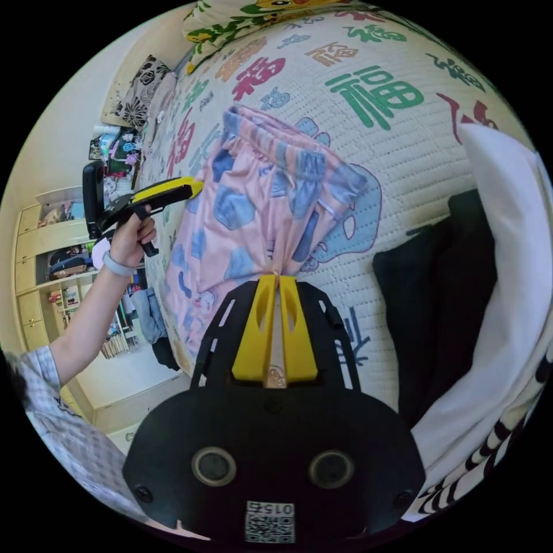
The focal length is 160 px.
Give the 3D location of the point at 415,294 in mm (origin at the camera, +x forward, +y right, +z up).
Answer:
(86, 91, -9)

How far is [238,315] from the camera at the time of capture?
0.086 meters

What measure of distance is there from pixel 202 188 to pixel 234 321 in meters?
0.244

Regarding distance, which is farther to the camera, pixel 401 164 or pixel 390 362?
pixel 390 362

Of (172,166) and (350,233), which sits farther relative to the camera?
(172,166)

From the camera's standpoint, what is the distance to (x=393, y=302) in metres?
0.100

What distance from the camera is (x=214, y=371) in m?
0.059

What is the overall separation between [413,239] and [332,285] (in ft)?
0.251

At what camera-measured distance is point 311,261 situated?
0.147m

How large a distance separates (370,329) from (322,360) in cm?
8.5

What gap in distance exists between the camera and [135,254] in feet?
0.748

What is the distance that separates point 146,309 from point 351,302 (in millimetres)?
868

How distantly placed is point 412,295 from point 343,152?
124 millimetres

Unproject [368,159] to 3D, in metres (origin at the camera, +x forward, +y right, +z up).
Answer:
(0.096, 0.071, 0.097)

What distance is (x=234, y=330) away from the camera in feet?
0.255

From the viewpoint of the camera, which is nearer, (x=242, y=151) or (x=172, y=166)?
(x=242, y=151)

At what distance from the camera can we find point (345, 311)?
0.136m

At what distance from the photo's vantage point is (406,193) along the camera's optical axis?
0.285 feet

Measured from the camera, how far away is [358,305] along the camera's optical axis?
12.8cm

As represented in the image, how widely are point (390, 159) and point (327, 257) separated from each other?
9.9 centimetres

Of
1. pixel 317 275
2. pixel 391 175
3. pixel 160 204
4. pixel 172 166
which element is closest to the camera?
pixel 391 175

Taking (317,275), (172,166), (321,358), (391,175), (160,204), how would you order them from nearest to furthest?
(321,358), (391,175), (317,275), (160,204), (172,166)

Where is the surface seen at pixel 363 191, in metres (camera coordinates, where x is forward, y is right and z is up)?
(0.106, 0.066, 0.070)
